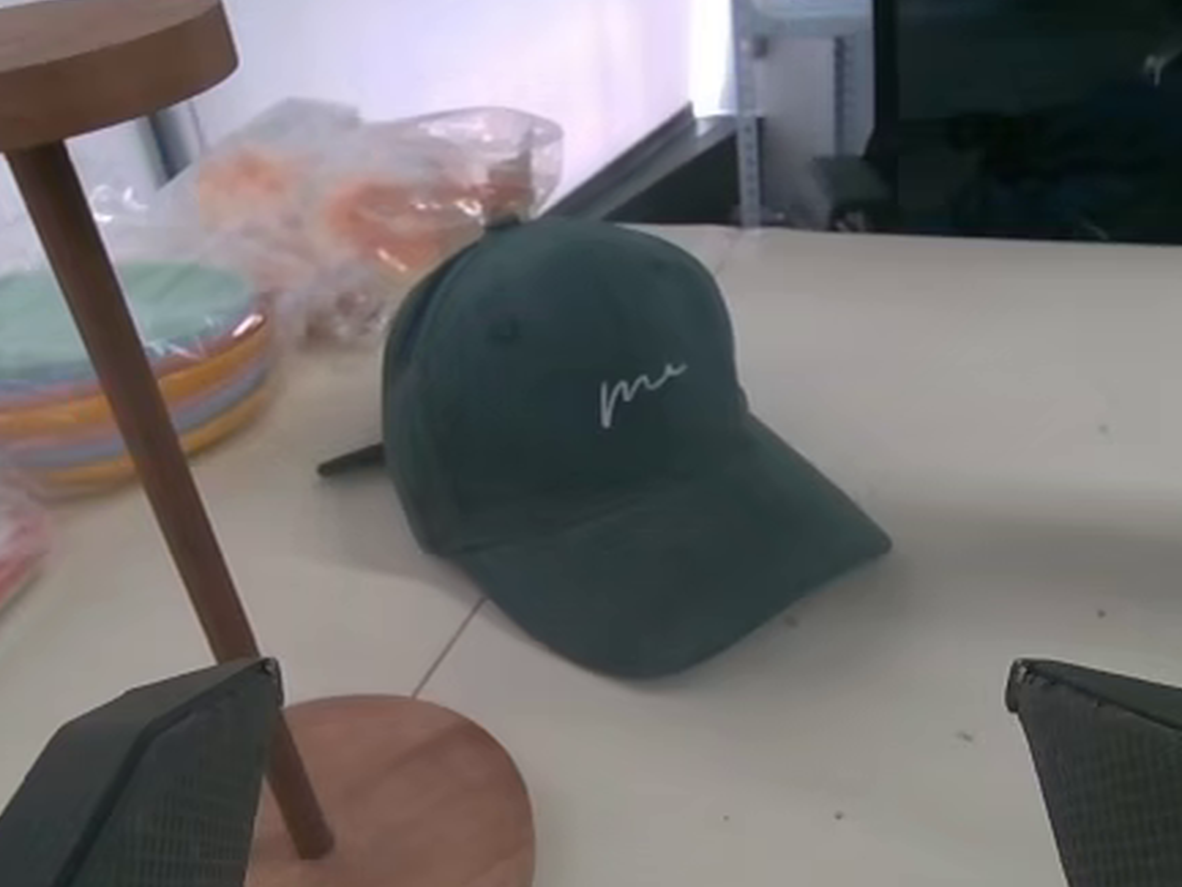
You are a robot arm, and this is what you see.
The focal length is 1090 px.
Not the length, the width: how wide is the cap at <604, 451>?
16.1 centimeters
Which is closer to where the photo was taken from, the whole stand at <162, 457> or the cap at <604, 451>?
the whole stand
